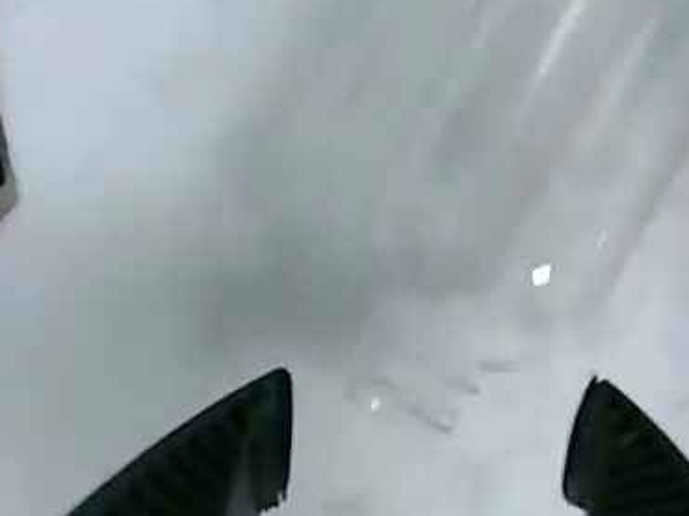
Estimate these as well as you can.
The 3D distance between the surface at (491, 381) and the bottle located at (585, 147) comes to 50 millimetres.
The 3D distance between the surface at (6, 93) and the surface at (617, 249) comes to 121 millimetres.
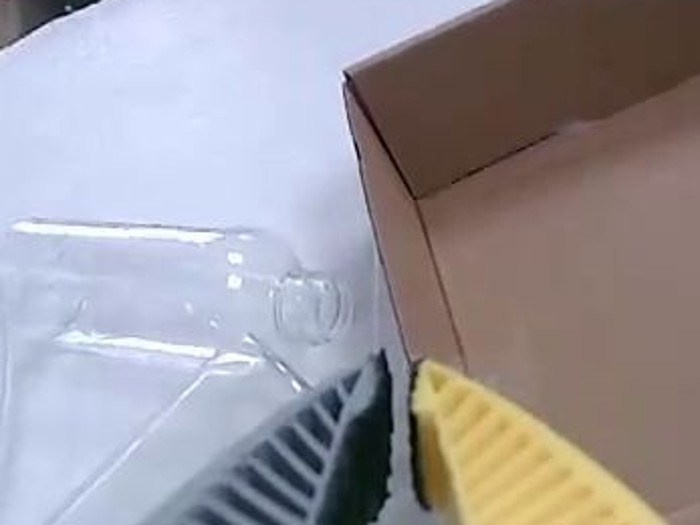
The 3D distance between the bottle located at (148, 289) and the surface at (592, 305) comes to 142 millimetres.
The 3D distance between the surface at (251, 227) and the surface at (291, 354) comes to 56 millimetres.
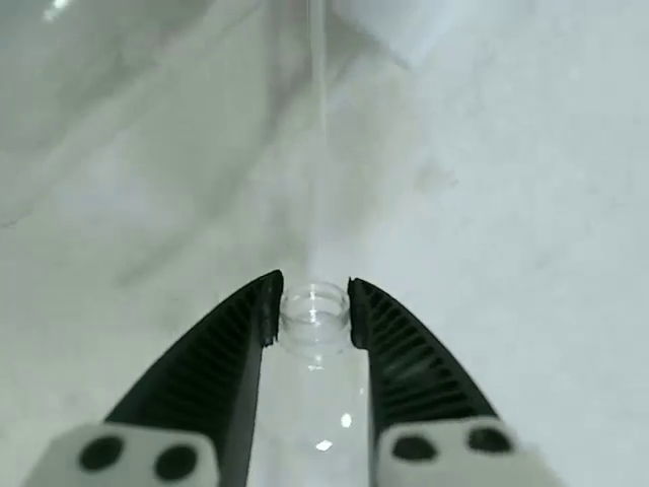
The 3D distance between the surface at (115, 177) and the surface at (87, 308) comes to 46 millimetres.
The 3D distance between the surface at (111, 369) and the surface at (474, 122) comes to 140 millimetres.
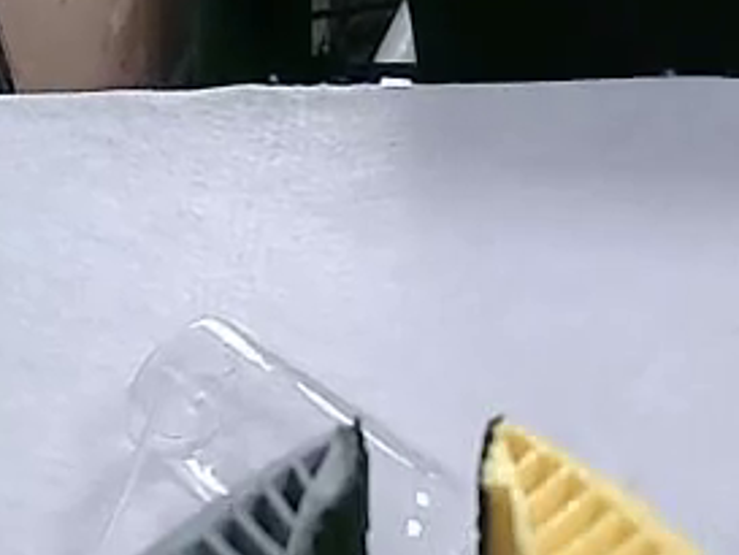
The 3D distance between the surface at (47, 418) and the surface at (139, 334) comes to 38 millimetres.
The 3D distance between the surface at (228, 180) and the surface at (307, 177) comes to 28 millimetres.
